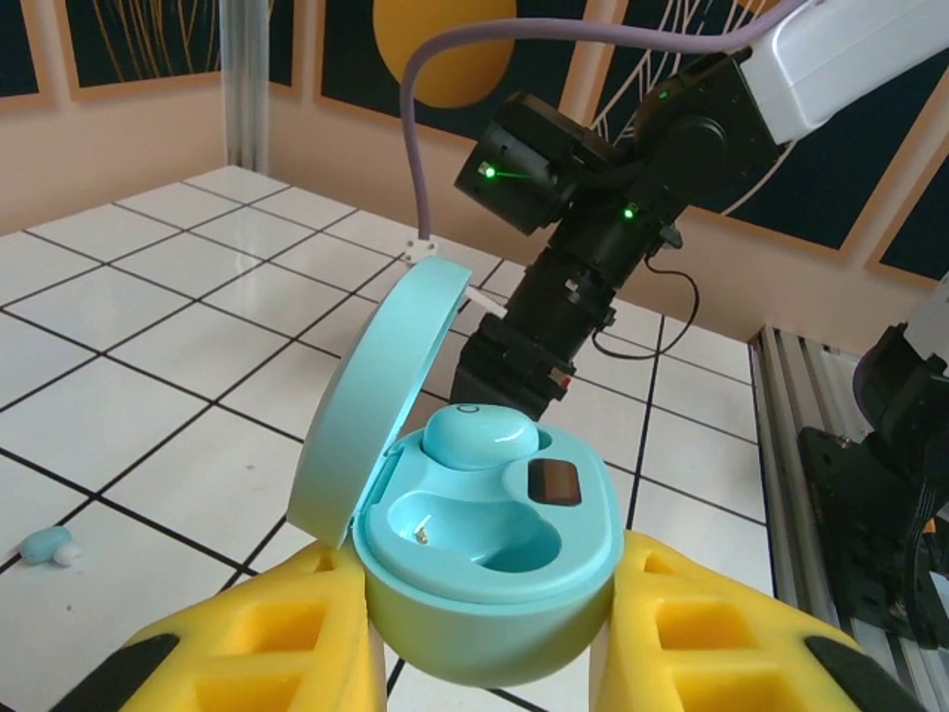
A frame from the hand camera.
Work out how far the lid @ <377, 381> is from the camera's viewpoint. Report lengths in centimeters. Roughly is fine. 7
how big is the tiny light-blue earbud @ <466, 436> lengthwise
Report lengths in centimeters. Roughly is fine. 2
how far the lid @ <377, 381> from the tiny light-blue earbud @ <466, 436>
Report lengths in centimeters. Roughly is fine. 3
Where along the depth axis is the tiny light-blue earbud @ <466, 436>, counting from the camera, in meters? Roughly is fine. 0.10
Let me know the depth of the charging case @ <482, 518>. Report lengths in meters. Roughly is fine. 0.09
